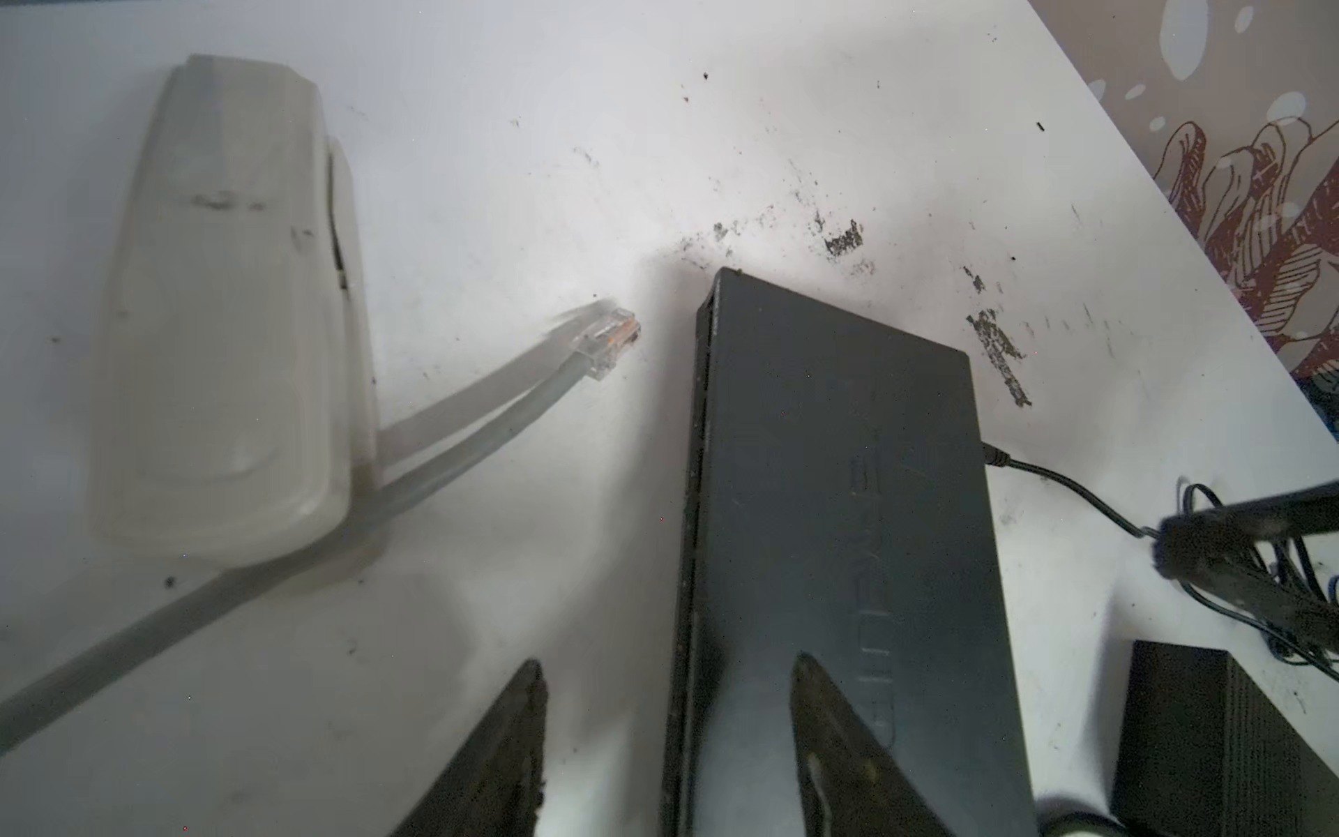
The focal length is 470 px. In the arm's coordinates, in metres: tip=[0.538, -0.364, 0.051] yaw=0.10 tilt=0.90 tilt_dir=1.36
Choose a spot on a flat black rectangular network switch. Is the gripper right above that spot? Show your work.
Flat black rectangular network switch: pixel (835, 507)
Where the gripper would land: (617, 665)
Gap right in the picture ≈ 0.054 m
Gap up in the picture ≈ 0.037 m
Picture right, in the arm's axes = (cos(yaw), sin(yaw)) = (cos(0.10), sin(0.10)) = (0.995, 0.100)
Picture up, in the arm's axes = (-sin(yaw), cos(yaw)) = (-0.100, 0.995)
Move = gap right * picture right + gap up * picture up = 0.054 * (0.995, 0.100) + 0.037 * (-0.100, 0.995) = (0.050, 0.042) m
Target = tip + move = (0.538, -0.364) + (0.050, 0.042) = (0.588, -0.322) m
Length of the move = sqrt(0.050^2 + 0.042^2) = 0.065 m
Lined up (within 0.02 m)? 0.065 >= 0.02, so no
